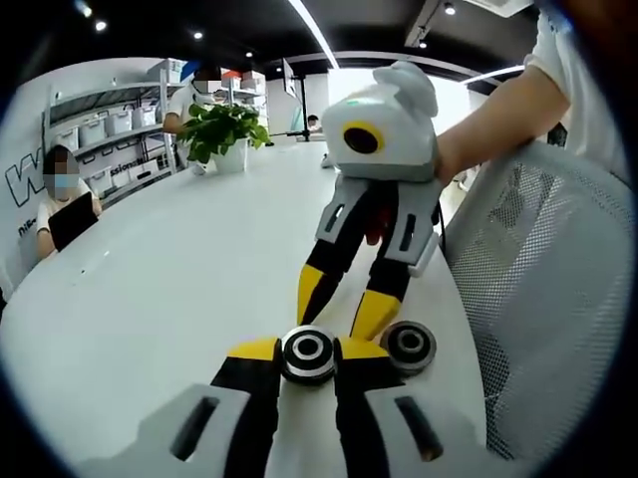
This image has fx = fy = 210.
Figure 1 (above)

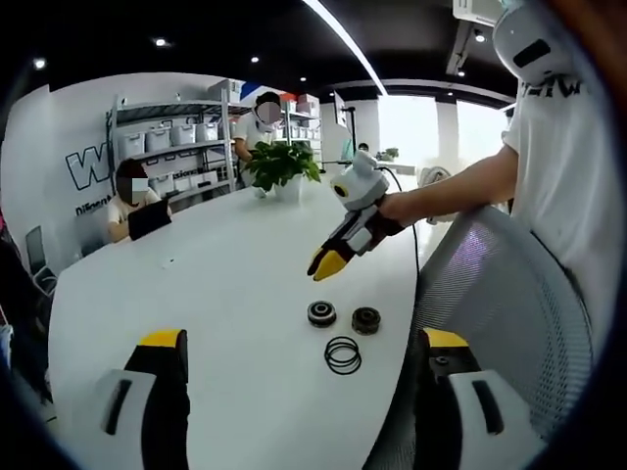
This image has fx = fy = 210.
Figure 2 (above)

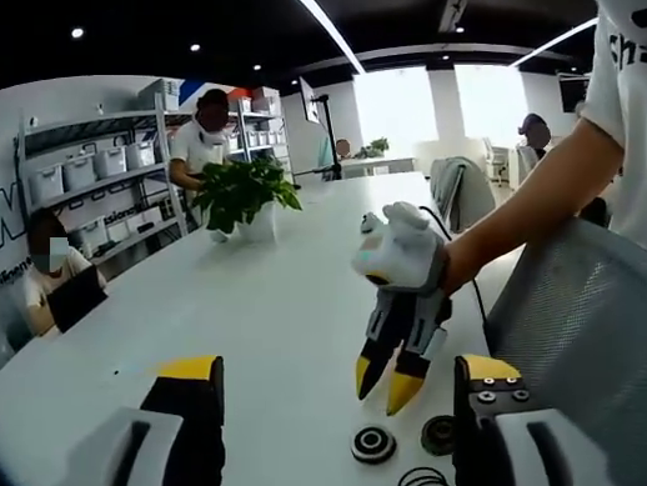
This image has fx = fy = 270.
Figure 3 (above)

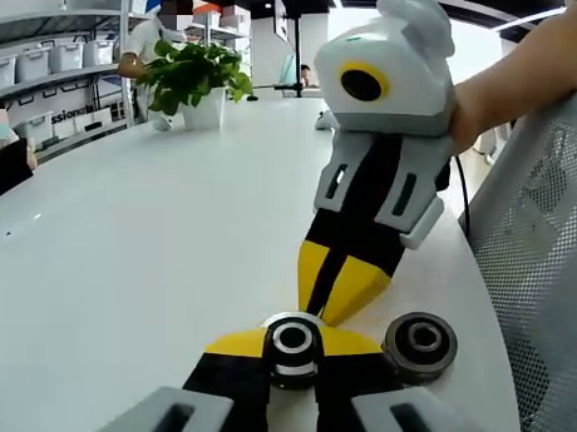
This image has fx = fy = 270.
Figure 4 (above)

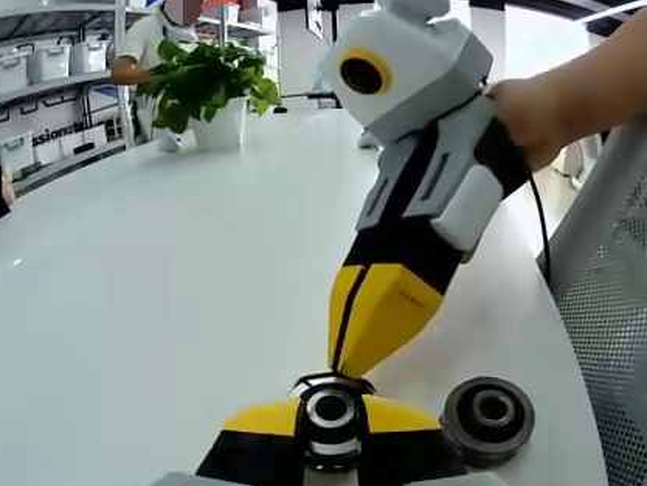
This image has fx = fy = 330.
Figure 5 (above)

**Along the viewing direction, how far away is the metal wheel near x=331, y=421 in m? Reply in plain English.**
Looks like 0.114 m.

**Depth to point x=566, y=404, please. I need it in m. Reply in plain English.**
About 0.119 m.

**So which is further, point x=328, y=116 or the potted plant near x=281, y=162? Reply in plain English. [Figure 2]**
Point x=328, y=116 is the more distant one.

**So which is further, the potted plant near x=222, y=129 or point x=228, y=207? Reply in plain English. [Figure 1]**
Probably the potted plant near x=222, y=129.

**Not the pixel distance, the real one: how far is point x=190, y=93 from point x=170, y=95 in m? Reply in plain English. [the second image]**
Close to 0.345 m.

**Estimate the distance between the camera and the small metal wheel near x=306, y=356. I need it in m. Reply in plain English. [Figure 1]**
That's 0.118 m.

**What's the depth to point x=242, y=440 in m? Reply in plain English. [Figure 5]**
0.077 m from the camera.

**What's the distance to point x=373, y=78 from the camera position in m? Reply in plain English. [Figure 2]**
About 3.239 m.

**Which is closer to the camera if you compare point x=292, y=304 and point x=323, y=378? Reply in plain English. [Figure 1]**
Point x=323, y=378 is closest.

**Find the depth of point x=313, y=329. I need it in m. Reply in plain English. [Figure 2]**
I'd estimate 0.284 m.

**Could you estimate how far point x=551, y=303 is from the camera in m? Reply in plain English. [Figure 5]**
Estimated at 0.193 m.

